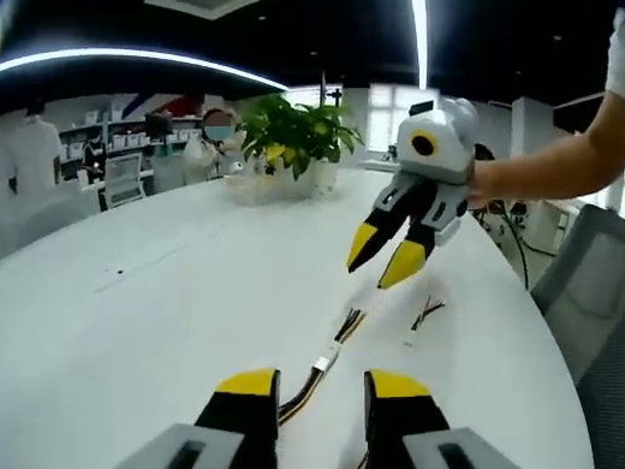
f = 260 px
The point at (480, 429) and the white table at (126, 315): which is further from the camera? the white table at (126, 315)
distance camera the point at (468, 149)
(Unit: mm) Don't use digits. two hundred millimetres
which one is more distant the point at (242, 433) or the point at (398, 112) the point at (398, 112)
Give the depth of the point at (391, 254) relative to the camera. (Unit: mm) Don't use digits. three hundred ninety-five millimetres
